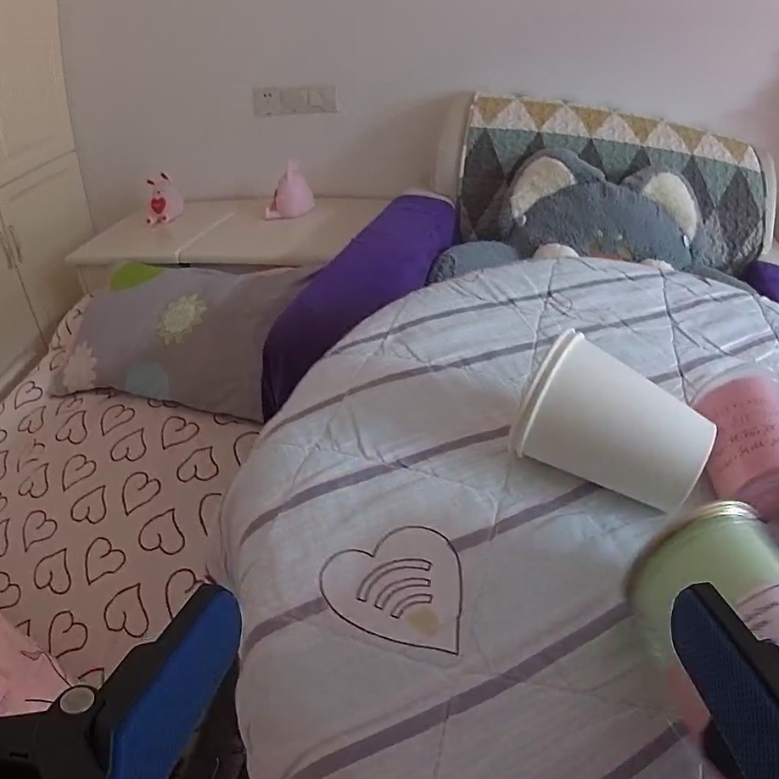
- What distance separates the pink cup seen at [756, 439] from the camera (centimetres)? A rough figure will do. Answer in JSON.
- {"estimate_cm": 24}
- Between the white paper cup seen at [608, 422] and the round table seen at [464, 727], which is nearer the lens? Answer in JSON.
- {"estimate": "round table"}
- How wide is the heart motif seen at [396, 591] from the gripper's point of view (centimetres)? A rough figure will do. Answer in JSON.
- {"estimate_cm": 6}
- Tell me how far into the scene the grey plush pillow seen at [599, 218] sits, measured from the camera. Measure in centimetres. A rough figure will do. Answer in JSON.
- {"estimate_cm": 88}
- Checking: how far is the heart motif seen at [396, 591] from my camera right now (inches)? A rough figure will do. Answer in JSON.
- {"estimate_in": 9}
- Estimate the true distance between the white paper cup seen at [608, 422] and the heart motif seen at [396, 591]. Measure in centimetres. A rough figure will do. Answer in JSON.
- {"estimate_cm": 13}
